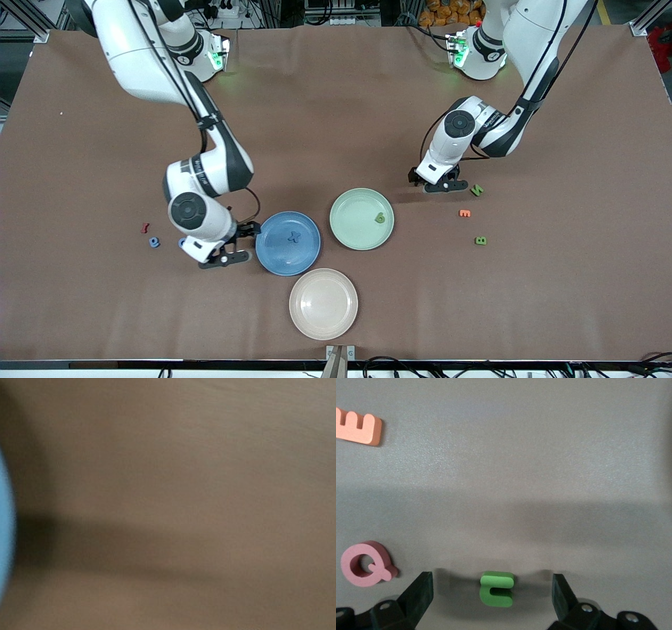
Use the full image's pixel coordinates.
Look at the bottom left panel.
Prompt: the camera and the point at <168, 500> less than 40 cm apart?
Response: Yes.

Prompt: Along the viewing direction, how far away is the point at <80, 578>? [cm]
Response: 24.2 cm.

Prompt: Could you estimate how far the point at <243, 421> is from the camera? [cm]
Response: 22.9 cm.

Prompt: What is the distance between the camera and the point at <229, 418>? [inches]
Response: 9.0 in.

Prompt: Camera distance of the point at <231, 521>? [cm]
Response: 24.2 cm.

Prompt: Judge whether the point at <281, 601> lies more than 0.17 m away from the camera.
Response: Yes.

